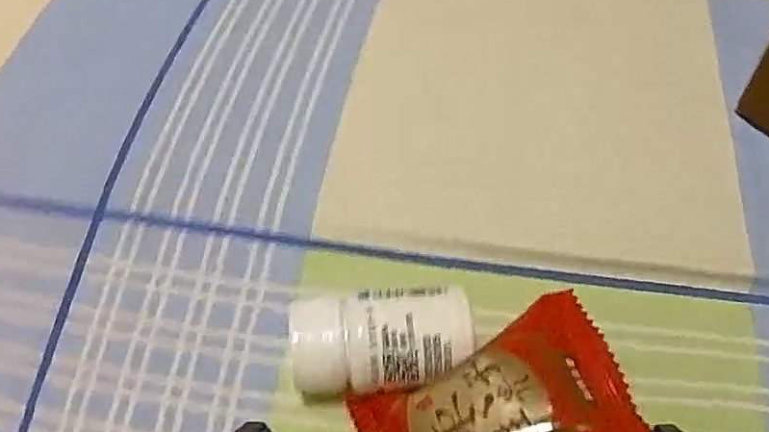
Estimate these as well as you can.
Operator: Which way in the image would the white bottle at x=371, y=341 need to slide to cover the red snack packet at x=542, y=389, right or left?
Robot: Right.
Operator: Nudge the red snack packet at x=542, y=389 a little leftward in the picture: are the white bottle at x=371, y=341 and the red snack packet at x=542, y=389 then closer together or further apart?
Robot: Closer together.
